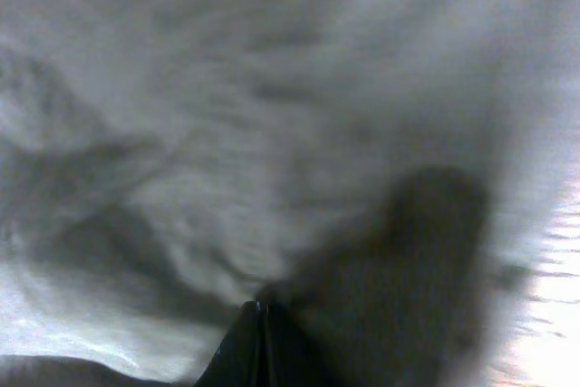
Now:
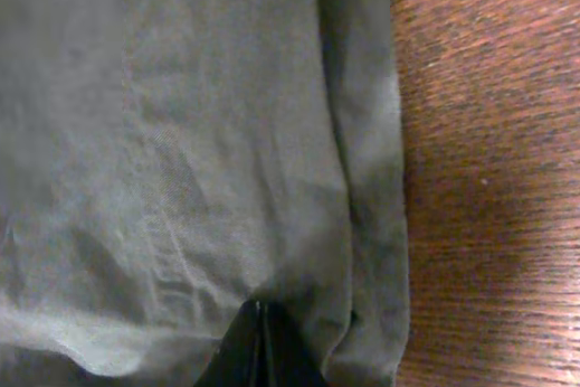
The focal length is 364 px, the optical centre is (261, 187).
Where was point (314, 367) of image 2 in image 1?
on the gripper
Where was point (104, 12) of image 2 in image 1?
out of view
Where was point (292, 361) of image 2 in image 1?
on the gripper
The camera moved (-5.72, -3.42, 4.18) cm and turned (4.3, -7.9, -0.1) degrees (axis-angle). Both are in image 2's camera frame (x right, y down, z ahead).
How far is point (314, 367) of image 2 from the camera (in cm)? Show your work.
Match in image 1: it moves with the camera, so can't triangulate
Depth by eye: about 6.1 cm
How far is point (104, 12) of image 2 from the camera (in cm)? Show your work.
Match in image 1: out of view, so can't triangulate
Depth by eye: about 10.0 cm
